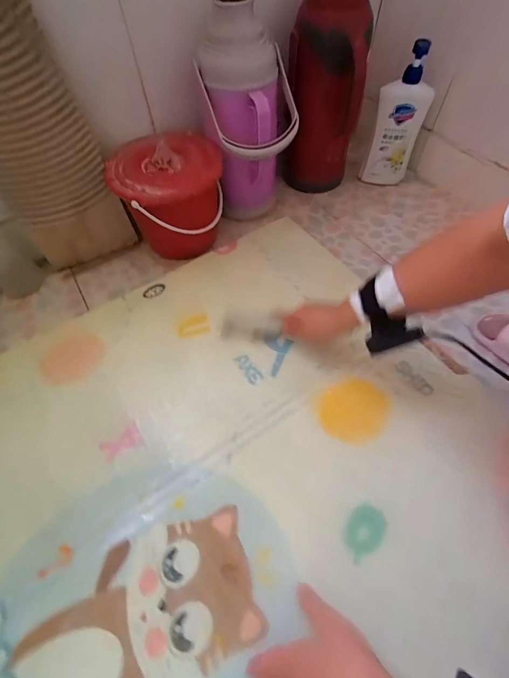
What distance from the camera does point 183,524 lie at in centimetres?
43.1

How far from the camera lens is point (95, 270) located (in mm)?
721

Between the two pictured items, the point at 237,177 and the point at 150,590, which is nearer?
the point at 150,590

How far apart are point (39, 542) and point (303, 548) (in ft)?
1.177

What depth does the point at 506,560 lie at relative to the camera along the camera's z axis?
0.395m

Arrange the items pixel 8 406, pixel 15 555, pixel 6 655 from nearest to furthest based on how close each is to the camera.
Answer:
pixel 6 655
pixel 15 555
pixel 8 406

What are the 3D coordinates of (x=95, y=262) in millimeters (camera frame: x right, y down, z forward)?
(-371, -179, 730)

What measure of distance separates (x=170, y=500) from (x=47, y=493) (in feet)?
0.600

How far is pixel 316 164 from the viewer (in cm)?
77.5

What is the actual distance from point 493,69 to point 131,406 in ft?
2.439

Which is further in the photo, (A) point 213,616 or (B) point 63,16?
(B) point 63,16

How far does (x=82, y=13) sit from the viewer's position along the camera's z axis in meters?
0.533

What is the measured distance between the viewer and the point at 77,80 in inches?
25.72

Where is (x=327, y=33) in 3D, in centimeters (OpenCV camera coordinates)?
(13.8, -57.8, 59.0)

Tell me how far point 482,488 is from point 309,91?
0.768 metres

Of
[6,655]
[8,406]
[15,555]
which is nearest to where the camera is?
[6,655]

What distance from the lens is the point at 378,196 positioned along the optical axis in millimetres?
856

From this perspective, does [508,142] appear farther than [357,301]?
Yes

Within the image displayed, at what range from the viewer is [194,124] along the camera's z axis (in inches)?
24.79

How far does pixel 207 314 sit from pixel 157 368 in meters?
0.137

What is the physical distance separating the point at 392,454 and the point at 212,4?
0.776m

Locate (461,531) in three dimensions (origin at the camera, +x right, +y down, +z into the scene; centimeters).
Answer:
(27.6, 25.7, 41.6)

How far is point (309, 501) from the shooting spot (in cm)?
44.6
